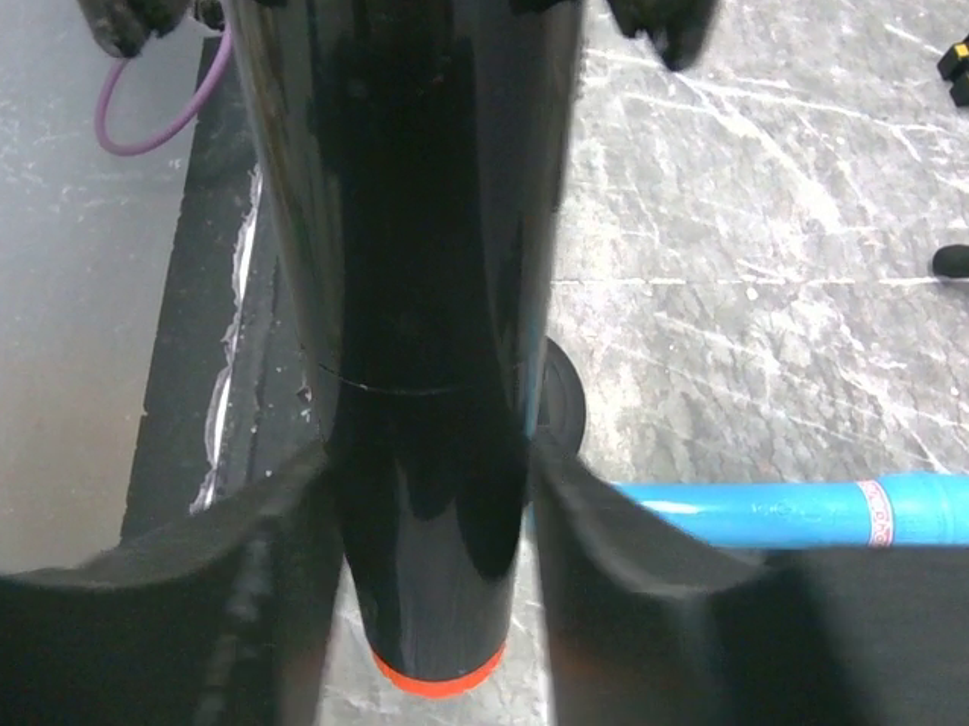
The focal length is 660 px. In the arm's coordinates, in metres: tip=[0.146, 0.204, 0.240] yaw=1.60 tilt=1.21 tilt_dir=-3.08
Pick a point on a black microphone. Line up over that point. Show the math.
Black microphone: at (424, 301)
Spot straight below the gripper: (439, 441)
Offset right in the picture: about 0.008 m (measured parallel to the ground, though from here the point appears left of the landing spot)
Offset up in the picture: about 0.001 m
Picture right, in the arm's axes = (cos(yaw), sin(yaw)) = (cos(1.60), sin(1.60)) = (-0.029, 1.000)
Picture up, in the arm's axes = (-sin(yaw), cos(yaw)) = (-1.000, -0.029)
Move = offset right * picture right + offset up * picture up = 0.008 * (-0.029, 1.000) + 0.001 * (-1.000, -0.029) = (-0.001, 0.008) m
Goal = tip + move = (0.146, 0.204) + (-0.001, 0.008) = (0.145, 0.212) m
Distance to move = sqrt((-0.001)^2 + 0.008^2) = 0.008 m
Already lined up (within 0.02 m)? 0.008 < 0.02, so yes
